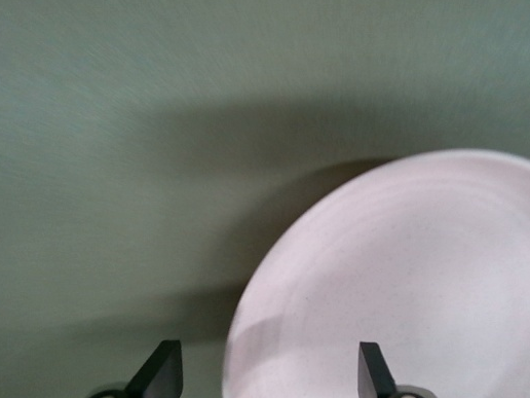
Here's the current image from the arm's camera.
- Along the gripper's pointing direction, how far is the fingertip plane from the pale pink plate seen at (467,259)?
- 4.1 cm
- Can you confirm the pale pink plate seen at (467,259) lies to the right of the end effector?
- yep
